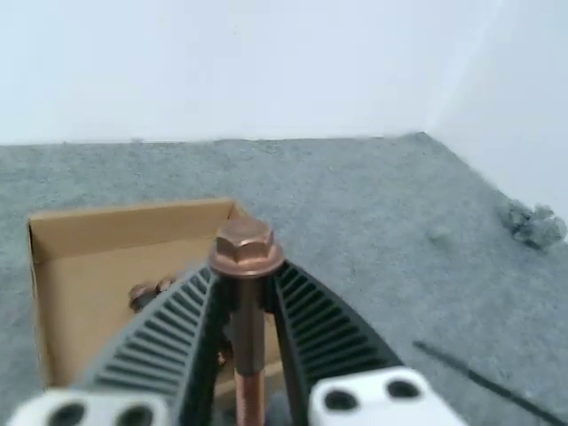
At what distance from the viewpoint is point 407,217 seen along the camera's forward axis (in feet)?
1.59

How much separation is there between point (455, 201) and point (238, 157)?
309 millimetres

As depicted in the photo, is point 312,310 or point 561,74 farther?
point 561,74

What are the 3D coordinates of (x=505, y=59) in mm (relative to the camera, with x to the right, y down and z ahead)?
(331, -232, 598)

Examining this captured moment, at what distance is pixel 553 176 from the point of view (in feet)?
1.86

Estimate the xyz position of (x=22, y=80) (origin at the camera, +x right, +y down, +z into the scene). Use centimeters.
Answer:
(-22.0, -11.4, 33.8)

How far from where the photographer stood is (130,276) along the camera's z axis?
29.1 centimetres

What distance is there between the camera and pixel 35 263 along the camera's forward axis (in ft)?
0.89

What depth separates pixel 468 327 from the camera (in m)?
0.36

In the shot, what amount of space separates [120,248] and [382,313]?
0.22 metres

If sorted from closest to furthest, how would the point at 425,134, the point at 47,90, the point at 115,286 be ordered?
the point at 115,286 < the point at 47,90 < the point at 425,134

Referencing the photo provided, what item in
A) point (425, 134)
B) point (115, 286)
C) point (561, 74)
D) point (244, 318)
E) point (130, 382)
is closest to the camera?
point (130, 382)

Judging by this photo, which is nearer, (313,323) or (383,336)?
(313,323)

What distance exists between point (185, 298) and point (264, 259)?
0.079 feet

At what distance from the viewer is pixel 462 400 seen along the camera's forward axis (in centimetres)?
30.0

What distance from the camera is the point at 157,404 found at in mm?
71

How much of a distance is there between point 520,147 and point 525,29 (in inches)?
6.55

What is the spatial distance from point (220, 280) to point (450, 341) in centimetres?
29.7

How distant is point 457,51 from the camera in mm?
609

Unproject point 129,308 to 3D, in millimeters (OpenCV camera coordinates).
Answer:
(-104, 63, 272)

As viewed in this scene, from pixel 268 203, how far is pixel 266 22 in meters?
0.19

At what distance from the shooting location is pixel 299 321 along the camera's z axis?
9.6 centimetres

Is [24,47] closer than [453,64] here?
Yes
